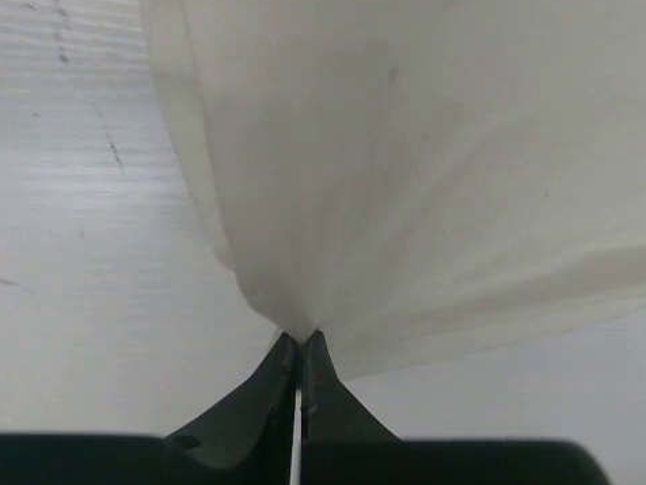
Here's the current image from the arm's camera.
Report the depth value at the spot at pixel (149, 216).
Close to 18.0 cm.

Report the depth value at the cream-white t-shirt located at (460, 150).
Close to 17.9 cm.

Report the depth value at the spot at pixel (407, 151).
Close to 17.7 cm.

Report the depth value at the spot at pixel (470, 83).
Close to 16.7 cm.

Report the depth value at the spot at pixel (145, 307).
Close to 20.1 cm.

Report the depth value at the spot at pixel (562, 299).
Close to 22.4 cm.

